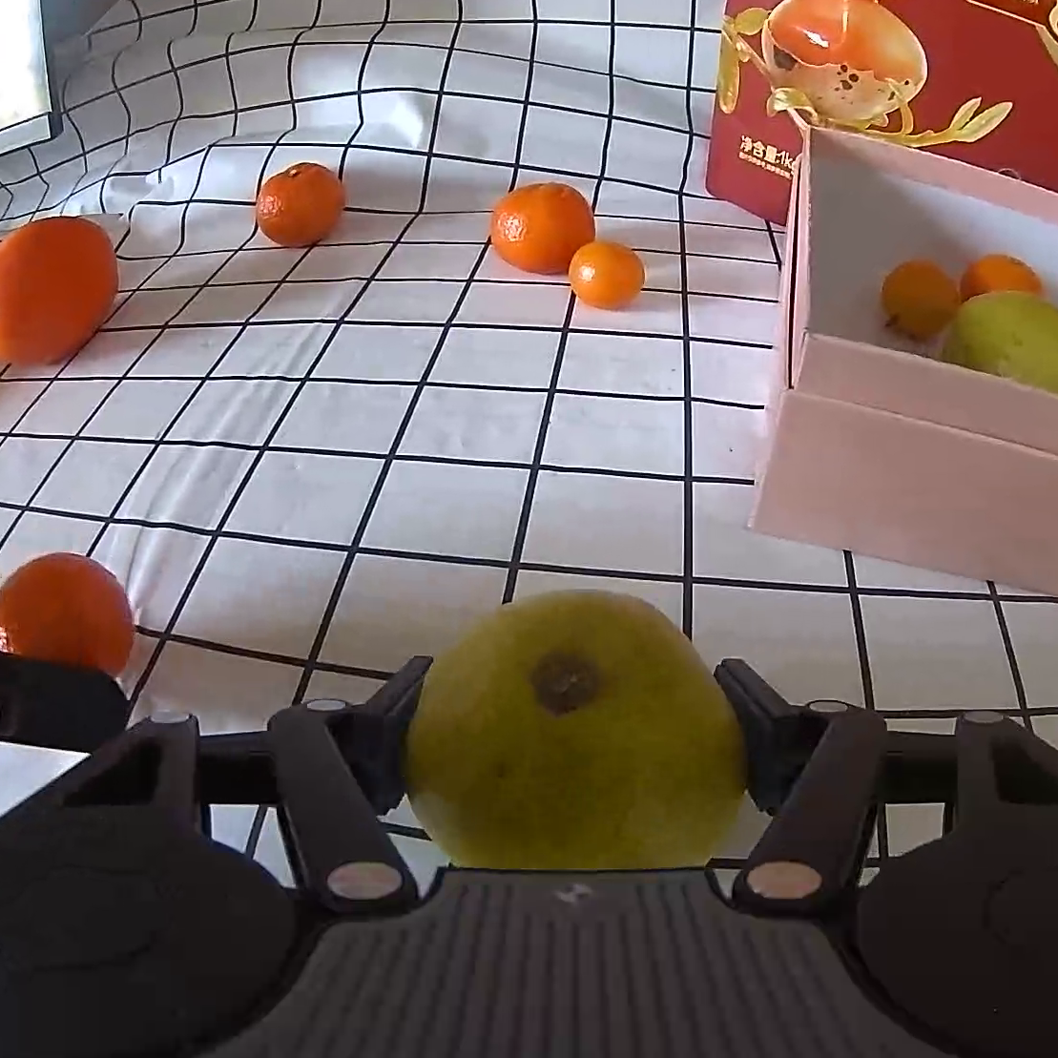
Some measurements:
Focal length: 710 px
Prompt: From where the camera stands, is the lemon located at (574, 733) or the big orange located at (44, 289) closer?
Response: lemon

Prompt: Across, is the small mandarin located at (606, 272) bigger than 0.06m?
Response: Nope.

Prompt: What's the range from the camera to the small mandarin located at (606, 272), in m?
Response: 0.275

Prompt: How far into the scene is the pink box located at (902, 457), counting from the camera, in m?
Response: 0.168

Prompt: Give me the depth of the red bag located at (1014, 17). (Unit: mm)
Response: 219

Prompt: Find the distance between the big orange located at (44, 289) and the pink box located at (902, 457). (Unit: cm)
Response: 33.9

